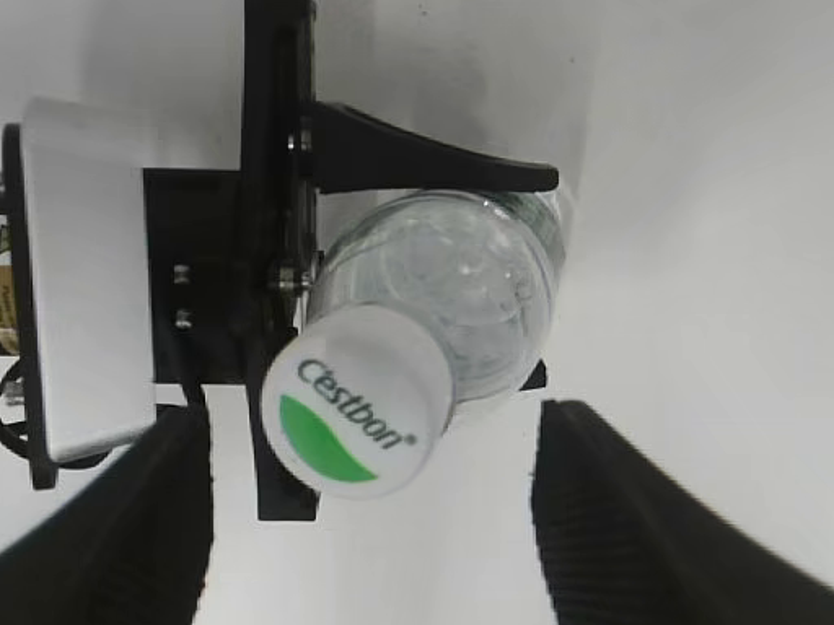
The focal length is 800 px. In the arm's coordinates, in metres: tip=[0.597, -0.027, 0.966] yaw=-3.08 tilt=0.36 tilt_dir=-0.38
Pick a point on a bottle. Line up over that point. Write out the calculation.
Bottle: at (434, 295)
Spot straight below the gripper: (386, 443)
Error right in the image ≈ -0.005 m, after correcting for the viewing angle (in raw pixels, the point is right of the landing spot)
Error up in the image ≈ 0.011 m
Image right, in the arm's axes = (cos(yaw), sin(yaw)) = (cos(-3.08), sin(-3.08)) = (-0.998, -0.062)
Image up, in the arm's axes = (-sin(yaw), cos(yaw)) = (0.062, -0.998)
Move = error right · image right + error up · image up = -0.005 · (-0.998, -0.062) + 0.011 · (0.062, -0.998) = (0.006, -0.011) m
Target = tip + move = (0.597, -0.027) + (0.006, -0.011) = (0.603, -0.038) m
Length of the move = √(0.006² + (-0.011)²) = 0.013 m
Lined up to begin with (within 0.02 m)? 0.013 < 0.02, so yes
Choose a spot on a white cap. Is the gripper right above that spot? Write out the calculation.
White cap: at (357, 396)
Spot straight below the gripper: (386, 443)
Error right in the image ≈ -0.005 m
Error up in the image ≈ 0.008 m
Image right, in the arm's axes = (cos(yaw), sin(yaw)) = (cos(-3.08), sin(-3.08)) = (-0.998, -0.062)
Image up, in the arm's axes = (-sin(yaw), cos(yaw)) = (0.062, -0.998)
Move = error right · image right + error up · image up = -0.005 · (-0.998, -0.062) + 0.008 · (0.062, -0.998) = (0.005, -0.008) m
Target = tip + move = (0.597, -0.027) + (0.005, -0.008) = (0.602, -0.035) m
Length of the move = √(0.005² + (-0.008)²) = 0.009 m
Lined up (within 0.02 m)? 0.009 < 0.02, so yes
